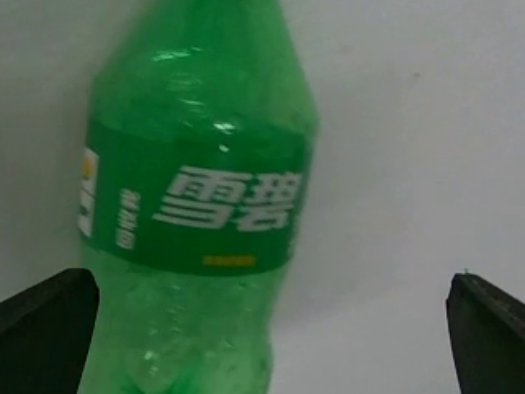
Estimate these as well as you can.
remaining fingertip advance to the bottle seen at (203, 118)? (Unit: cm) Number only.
2.4

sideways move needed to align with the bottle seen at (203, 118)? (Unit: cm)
left: 1.4

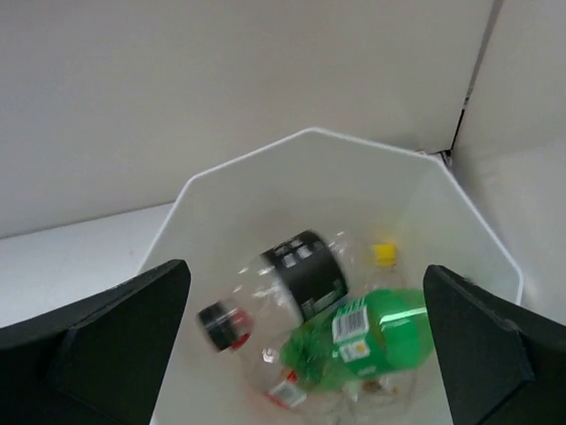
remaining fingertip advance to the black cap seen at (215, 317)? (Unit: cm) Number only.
5.9

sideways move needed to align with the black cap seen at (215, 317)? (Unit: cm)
left: 7.7

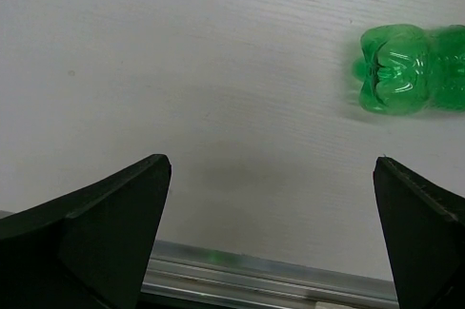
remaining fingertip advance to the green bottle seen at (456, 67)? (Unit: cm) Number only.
9.4

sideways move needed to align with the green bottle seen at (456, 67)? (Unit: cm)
right: 11.4

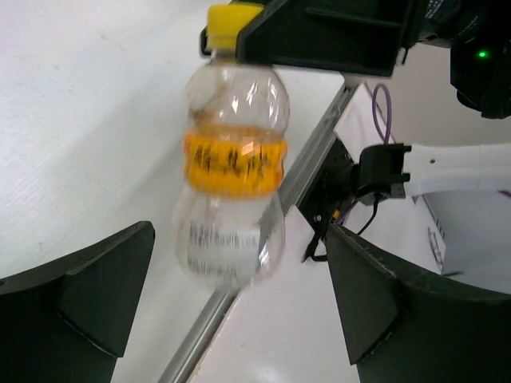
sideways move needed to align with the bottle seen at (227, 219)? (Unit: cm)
left: 0.5

